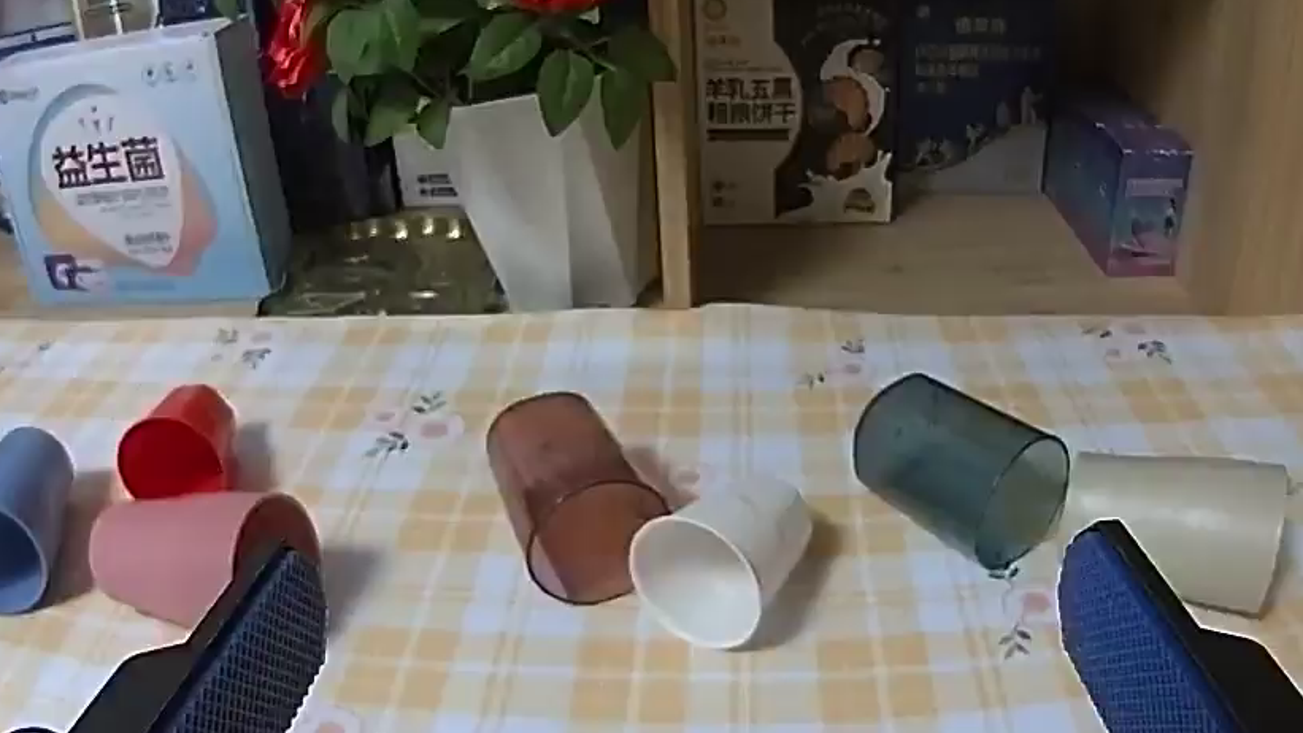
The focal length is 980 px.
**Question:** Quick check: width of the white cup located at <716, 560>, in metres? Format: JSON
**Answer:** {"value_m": 0.061}

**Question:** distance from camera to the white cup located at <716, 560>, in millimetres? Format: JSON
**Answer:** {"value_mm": 424}

